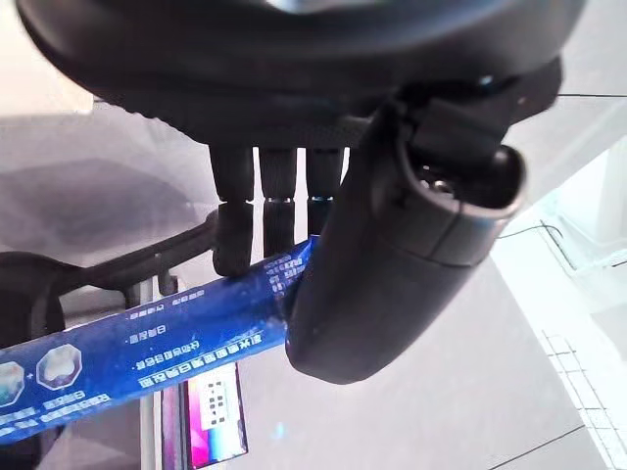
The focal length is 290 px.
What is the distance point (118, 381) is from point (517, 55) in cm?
13.4

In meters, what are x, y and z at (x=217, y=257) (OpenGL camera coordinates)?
(-0.040, -0.005, -0.119)

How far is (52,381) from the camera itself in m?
0.095

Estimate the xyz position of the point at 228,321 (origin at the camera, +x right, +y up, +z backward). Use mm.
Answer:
(-31, -28, -107)

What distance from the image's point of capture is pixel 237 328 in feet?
0.351

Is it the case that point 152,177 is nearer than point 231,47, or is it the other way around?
point 231,47

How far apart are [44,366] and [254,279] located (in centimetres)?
7.3

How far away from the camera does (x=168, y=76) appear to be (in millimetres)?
55

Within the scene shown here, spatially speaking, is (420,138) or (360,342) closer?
(420,138)

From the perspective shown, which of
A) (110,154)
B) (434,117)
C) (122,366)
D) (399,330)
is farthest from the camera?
(110,154)

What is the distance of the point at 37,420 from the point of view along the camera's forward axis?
9.6cm

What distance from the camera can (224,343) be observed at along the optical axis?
0.107 m

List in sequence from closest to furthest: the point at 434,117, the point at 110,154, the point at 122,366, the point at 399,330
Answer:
the point at 434,117, the point at 399,330, the point at 122,366, the point at 110,154

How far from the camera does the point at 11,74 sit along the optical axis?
19.4cm

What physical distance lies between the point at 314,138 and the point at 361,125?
1.8 cm

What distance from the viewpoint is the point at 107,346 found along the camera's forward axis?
3.93 inches

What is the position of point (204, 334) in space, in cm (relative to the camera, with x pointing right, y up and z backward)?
(-3.9, -3.2, -10.5)

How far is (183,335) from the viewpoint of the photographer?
10.3cm

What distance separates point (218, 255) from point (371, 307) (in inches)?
2.88

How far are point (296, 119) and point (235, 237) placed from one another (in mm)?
70

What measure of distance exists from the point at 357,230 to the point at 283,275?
2.49 inches

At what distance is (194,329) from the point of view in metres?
0.104

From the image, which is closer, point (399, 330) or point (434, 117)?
point (434, 117)
